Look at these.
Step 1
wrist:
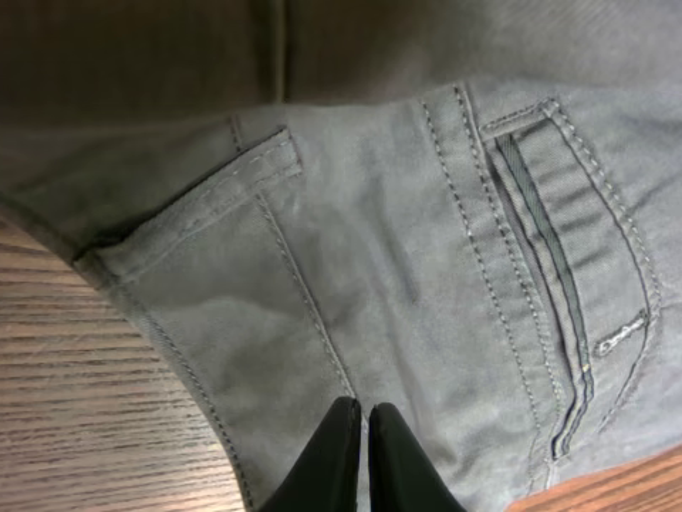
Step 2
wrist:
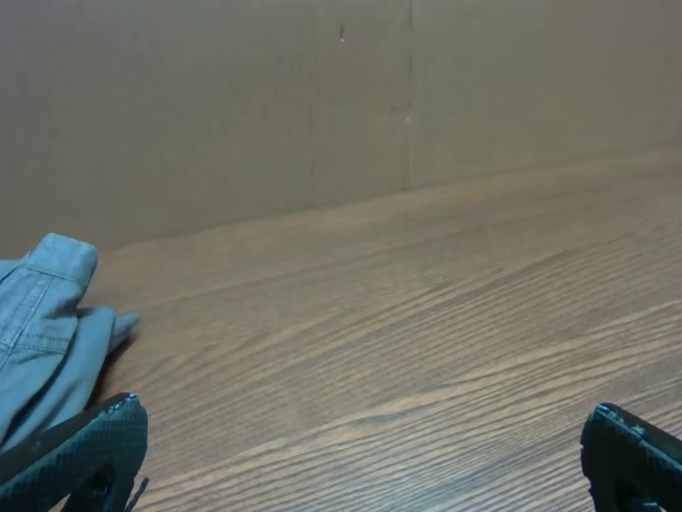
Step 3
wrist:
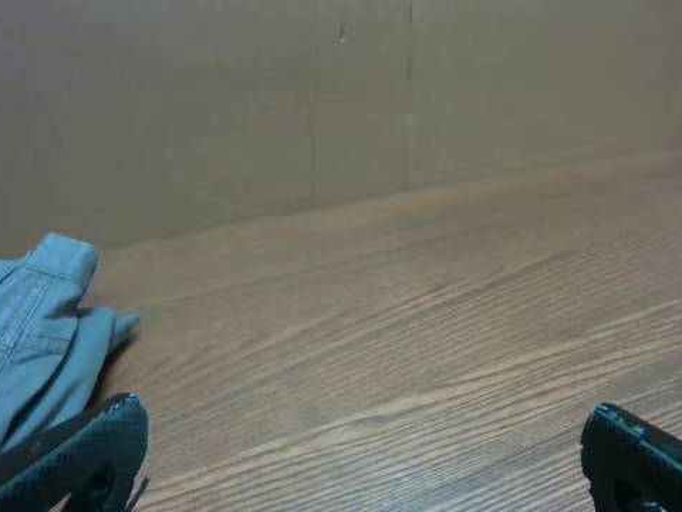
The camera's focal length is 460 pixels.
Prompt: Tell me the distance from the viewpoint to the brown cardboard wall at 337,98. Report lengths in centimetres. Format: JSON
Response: {"result_cm": 59.7}

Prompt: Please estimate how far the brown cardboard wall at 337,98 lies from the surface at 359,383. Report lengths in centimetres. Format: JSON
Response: {"result_cm": 38.9}

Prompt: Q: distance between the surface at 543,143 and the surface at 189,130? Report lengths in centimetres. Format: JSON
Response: {"result_cm": 55.8}

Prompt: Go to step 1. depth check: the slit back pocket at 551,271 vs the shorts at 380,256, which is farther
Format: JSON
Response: {"result": "slit back pocket"}

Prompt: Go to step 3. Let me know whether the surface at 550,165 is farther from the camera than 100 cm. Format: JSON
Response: {"result": false}

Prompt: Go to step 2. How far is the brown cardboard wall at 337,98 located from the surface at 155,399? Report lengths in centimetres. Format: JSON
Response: {"result_cm": 41.8}

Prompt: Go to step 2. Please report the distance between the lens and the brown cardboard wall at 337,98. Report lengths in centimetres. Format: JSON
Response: {"result_cm": 59.7}

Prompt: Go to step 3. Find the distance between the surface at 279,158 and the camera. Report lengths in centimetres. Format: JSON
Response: {"result_cm": 60.4}

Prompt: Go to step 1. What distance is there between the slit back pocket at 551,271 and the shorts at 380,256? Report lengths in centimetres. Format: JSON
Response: {"result_cm": 6.7}

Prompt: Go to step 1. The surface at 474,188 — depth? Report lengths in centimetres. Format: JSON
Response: {"result_cm": 13.9}

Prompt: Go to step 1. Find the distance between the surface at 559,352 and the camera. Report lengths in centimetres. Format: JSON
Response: {"result_cm": 17.3}

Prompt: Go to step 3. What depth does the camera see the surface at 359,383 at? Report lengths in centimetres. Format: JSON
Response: {"result_cm": 34.9}

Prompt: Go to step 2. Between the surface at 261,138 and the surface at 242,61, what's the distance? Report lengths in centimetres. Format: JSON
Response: {"result_cm": 9.1}

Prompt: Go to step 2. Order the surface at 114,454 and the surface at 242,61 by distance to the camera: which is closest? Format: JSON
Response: {"result": "surface at 114,454"}

